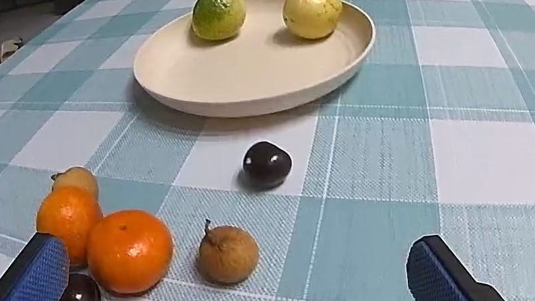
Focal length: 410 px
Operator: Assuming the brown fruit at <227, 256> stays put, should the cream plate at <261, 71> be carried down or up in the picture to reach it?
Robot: down
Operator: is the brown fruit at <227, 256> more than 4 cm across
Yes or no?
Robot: No
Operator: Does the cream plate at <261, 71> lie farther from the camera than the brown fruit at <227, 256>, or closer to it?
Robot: farther
